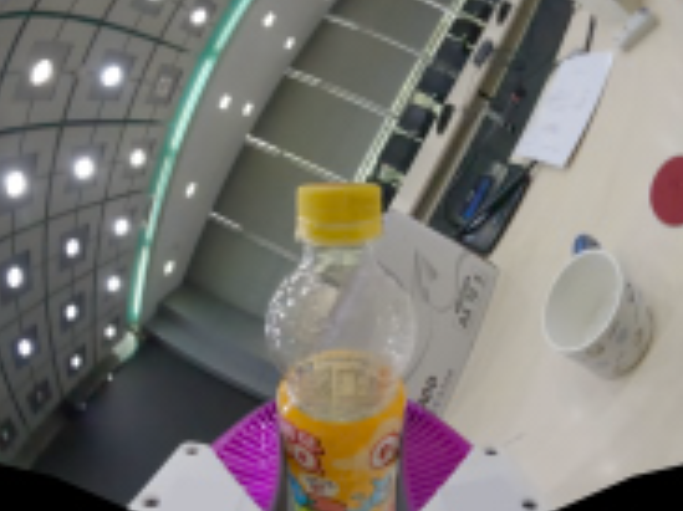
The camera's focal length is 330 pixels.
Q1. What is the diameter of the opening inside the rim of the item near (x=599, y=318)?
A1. 8.9 cm

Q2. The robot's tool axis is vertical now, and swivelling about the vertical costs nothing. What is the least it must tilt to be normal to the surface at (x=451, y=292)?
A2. 88 degrees

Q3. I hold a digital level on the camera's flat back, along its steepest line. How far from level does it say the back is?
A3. 88 degrees

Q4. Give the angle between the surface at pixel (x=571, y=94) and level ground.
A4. 2 degrees

